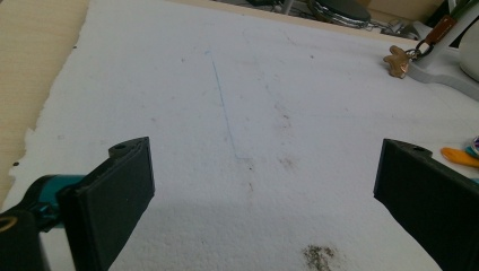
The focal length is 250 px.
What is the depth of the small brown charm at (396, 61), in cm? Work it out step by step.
True size ≈ 3.4 cm
Edges: (387, 56), (406, 68)
Apparent size = √((406 − 387)² + (68 − 56)²) = 22 px
Distance = focal length × true size ÷ apparent size = 250 × 3.4 ÷ 22 = 38.6 cm
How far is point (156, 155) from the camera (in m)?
0.178
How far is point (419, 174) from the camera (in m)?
0.075
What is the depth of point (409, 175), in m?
0.079
